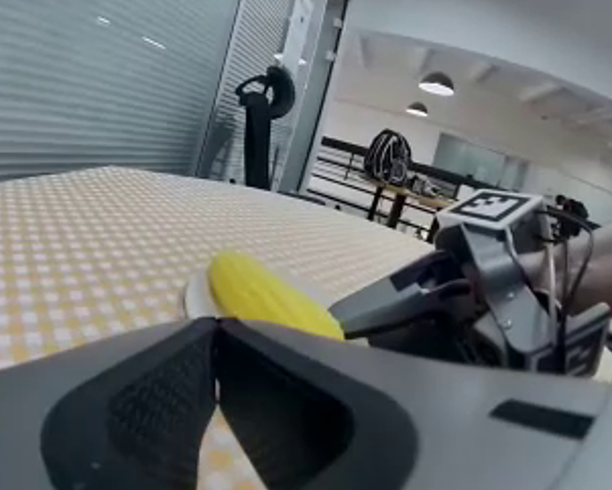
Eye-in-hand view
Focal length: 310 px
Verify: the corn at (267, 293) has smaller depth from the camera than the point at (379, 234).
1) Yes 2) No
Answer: 1) Yes
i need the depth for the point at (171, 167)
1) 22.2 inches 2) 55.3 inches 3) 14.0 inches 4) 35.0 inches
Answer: 4) 35.0 inches
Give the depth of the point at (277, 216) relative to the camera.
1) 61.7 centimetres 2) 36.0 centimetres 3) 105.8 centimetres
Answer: 1) 61.7 centimetres
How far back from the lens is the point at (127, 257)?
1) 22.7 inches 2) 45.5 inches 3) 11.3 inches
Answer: 3) 11.3 inches
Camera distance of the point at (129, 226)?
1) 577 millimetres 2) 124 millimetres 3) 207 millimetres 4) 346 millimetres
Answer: 4) 346 millimetres
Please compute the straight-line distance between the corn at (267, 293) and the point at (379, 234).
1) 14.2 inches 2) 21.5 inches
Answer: 2) 21.5 inches
